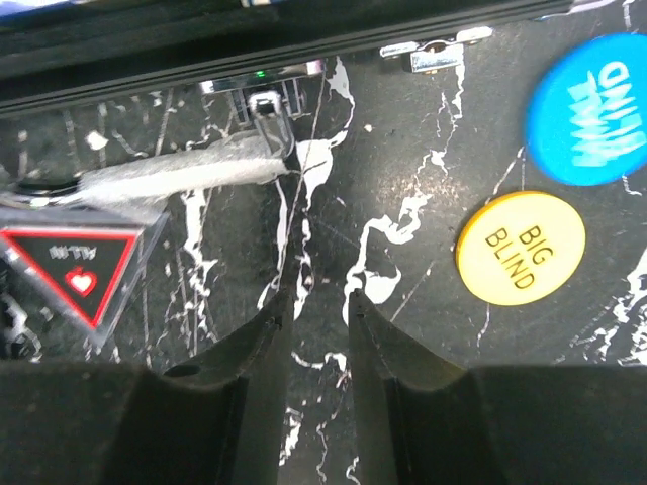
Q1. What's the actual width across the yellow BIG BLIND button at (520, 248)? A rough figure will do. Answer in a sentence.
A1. The width across the yellow BIG BLIND button at (520, 248) works out to 5 cm.

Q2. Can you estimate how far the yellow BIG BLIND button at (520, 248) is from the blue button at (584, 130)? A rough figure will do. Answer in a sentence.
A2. The distance of the blue button at (584, 130) from the yellow BIG BLIND button at (520, 248) is about 5 cm.

